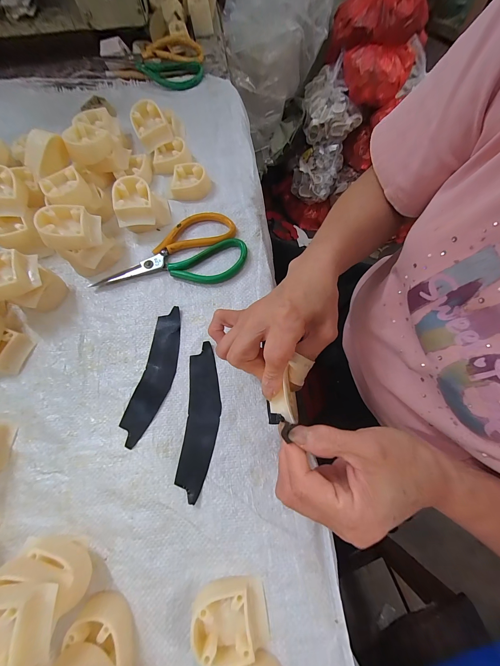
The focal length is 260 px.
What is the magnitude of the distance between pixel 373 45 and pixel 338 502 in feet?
4.200

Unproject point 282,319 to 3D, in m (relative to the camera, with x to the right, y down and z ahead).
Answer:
(0.023, -0.009, 0.186)

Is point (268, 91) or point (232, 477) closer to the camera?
point (232, 477)

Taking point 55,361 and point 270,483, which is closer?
point 270,483

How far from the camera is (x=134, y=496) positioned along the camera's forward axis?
0.815 ft

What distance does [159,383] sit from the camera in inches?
11.24

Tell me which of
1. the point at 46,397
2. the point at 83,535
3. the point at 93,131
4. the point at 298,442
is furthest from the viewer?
the point at 93,131

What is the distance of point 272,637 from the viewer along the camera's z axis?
0.215 meters

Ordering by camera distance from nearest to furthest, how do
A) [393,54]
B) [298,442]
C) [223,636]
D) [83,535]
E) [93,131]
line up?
1. [298,442]
2. [223,636]
3. [83,535]
4. [93,131]
5. [393,54]

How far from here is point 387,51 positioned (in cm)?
85.4

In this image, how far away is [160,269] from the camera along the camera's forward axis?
326 millimetres

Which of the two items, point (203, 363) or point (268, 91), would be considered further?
point (268, 91)

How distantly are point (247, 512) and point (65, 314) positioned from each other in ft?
0.992

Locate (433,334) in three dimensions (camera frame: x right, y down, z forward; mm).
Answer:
(153, 1, 216)

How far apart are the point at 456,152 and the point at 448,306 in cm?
12.0

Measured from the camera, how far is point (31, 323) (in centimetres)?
31.4

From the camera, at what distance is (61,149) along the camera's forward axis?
33.0cm

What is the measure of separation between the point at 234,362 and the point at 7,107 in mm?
581

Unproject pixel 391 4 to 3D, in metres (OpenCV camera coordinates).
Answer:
(0.432, -1.002, 0.786)

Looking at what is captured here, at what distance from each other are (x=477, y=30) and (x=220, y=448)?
0.390 m

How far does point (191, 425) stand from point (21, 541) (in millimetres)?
184

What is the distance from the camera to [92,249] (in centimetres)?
30.5

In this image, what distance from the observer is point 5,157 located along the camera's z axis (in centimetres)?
36.9
